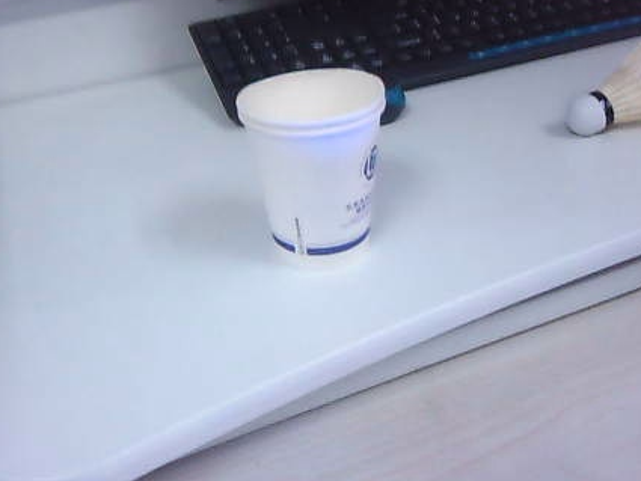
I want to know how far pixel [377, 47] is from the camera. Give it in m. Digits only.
0.593
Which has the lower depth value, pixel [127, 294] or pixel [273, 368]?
pixel [273, 368]
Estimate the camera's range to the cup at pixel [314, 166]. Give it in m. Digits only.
0.326
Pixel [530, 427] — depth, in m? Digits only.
0.347
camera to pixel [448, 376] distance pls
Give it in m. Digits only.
0.379
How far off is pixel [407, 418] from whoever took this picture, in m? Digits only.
0.356
